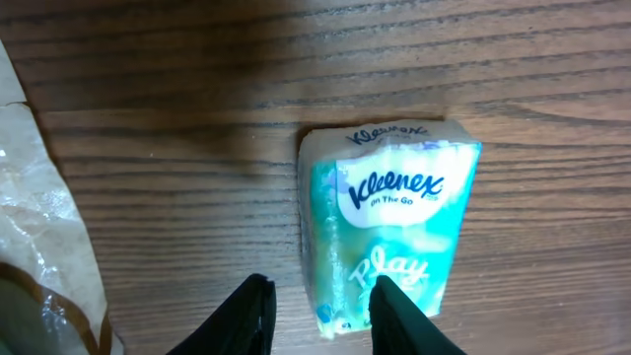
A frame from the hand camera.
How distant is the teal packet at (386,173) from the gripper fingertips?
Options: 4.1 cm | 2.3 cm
4.1 cm
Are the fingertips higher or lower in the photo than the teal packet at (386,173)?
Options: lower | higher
lower
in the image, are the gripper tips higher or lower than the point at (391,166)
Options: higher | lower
lower
